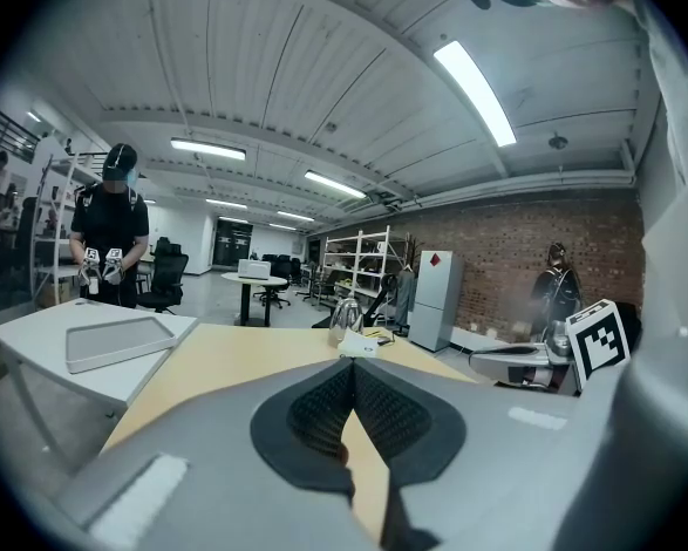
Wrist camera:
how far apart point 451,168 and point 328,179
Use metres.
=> 2.02 metres
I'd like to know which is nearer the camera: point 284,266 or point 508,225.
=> Point 508,225
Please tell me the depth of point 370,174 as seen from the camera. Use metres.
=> 2.86 metres
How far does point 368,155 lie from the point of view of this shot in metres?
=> 2.44 metres
